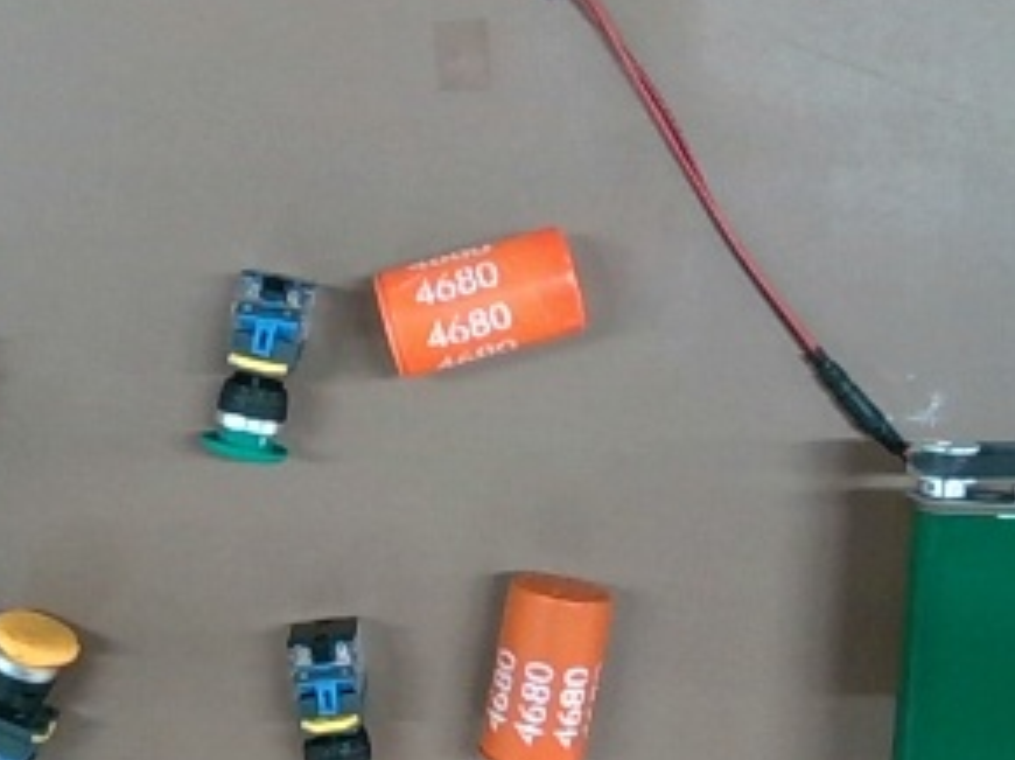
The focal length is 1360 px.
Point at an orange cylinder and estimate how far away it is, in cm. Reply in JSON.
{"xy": [551, 642], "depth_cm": 56.8}
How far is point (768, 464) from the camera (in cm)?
60.7
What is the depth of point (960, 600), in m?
0.547
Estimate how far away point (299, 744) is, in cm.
61.1
